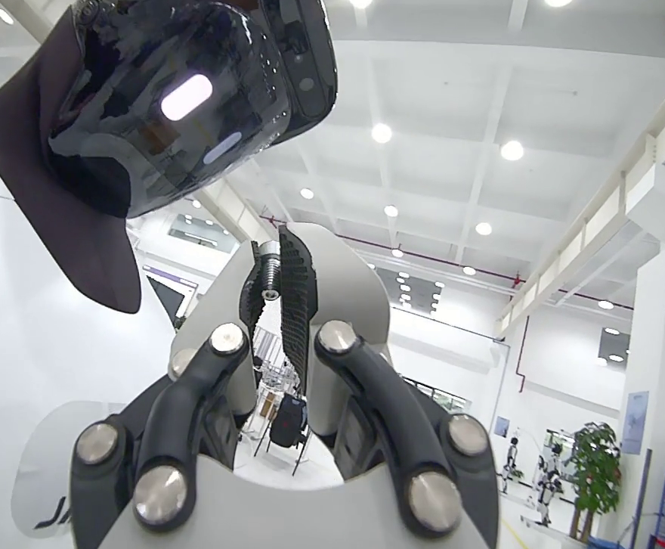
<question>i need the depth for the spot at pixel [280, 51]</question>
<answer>24.6 cm</answer>
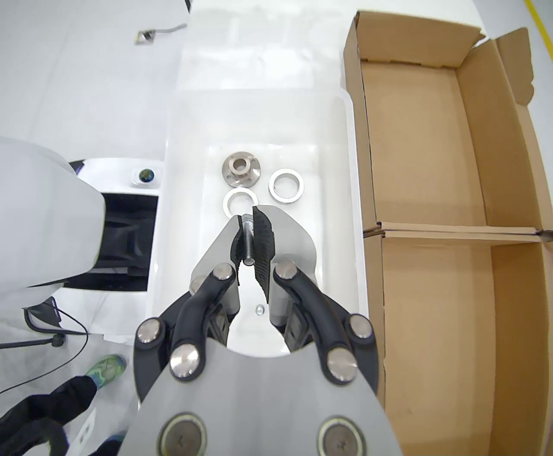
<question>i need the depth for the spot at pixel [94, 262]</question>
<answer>34.0 cm</answer>
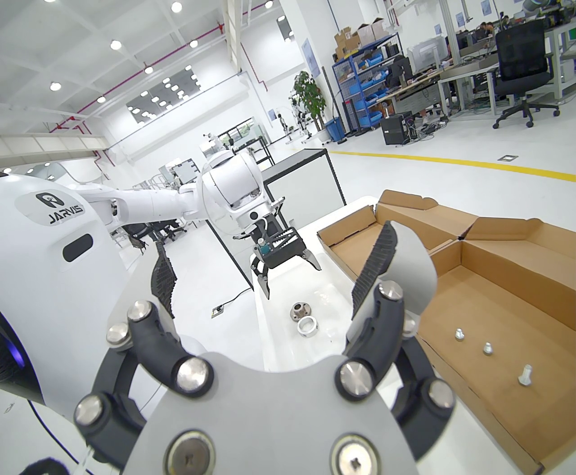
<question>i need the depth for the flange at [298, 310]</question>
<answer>53.8 cm</answer>
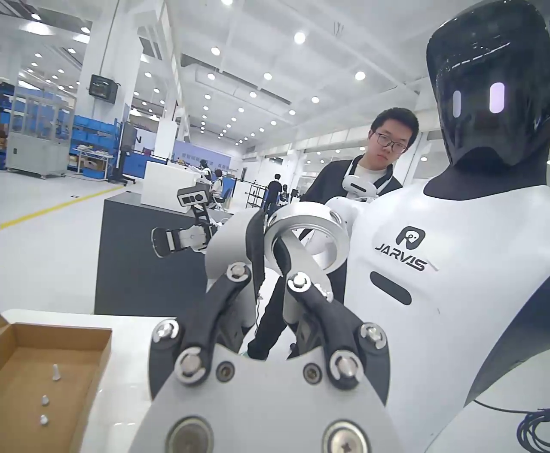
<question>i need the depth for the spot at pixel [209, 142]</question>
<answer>753.6 cm</answer>
